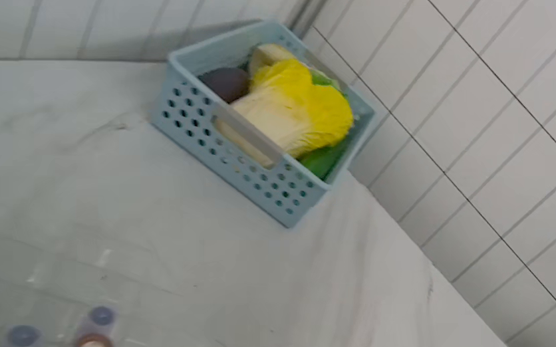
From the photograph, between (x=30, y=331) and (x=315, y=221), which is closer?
(x=30, y=331)

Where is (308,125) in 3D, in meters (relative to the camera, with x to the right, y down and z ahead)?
(0.045, -0.056, 0.597)

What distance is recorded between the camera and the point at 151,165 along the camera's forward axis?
51.8cm

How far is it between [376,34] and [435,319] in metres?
0.440

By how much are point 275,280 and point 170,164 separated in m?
0.159

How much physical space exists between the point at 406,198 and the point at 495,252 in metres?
0.179

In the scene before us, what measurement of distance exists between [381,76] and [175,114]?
36.1 cm

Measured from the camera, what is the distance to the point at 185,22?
66.0cm

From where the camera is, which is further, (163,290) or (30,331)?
(163,290)

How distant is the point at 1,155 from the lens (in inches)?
17.44

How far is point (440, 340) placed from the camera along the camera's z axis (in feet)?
1.835

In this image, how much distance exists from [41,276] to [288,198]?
233 mm

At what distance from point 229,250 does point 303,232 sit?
0.112 meters

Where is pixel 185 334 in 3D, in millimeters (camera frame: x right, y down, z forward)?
(-71, 126, 401)

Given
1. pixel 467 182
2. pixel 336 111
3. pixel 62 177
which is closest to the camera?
pixel 62 177

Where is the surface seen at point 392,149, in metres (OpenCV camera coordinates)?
(0.200, -0.040, 0.768)

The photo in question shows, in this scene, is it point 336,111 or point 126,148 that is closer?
point 126,148

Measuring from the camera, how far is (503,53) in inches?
24.88

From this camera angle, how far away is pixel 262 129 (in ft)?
1.812

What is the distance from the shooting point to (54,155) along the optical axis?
1.532 feet

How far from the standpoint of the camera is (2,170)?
0.433 m

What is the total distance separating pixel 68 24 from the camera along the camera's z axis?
1.857ft

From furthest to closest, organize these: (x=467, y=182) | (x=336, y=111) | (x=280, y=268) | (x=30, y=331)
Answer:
(x=467, y=182), (x=336, y=111), (x=280, y=268), (x=30, y=331)
